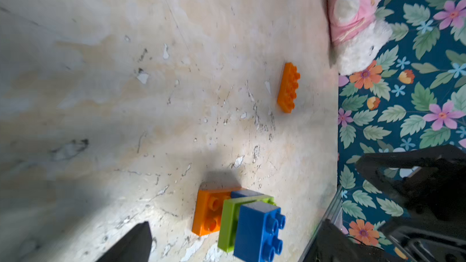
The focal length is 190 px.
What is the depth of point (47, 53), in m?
0.086
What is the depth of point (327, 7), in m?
0.466
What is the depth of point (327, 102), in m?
0.508
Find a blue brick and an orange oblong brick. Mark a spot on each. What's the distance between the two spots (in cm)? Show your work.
Blue brick: at (261, 220), depth ≈ 12.4 cm
Orange oblong brick: at (290, 78), depth ≈ 27.5 cm
Offset in the image plane ≈ 13.5 cm
Depth offset = 27.5 - 12.4 = 15.1 cm
Total distance = √(offset in the image plane² + depth offset²) = √(13.5² + 15.1²) = 20.3 cm
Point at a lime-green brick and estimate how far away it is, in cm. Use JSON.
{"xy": [231, 205], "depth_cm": 13.9}
